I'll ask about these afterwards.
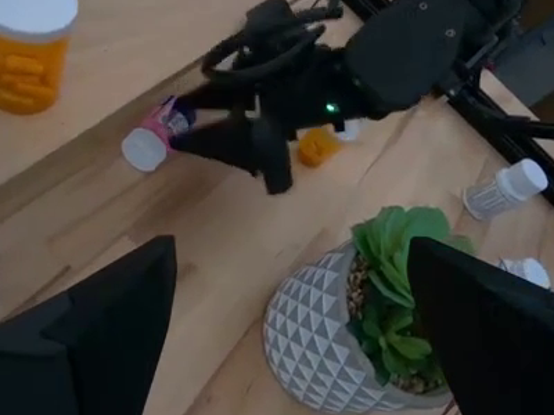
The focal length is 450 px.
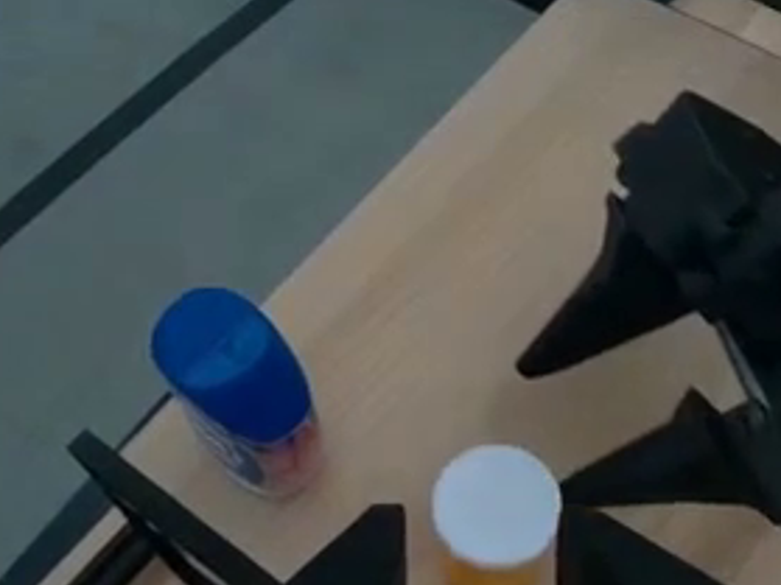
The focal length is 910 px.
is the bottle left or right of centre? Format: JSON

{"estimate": "left"}

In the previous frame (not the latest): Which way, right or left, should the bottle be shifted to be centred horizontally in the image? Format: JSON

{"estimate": "left"}

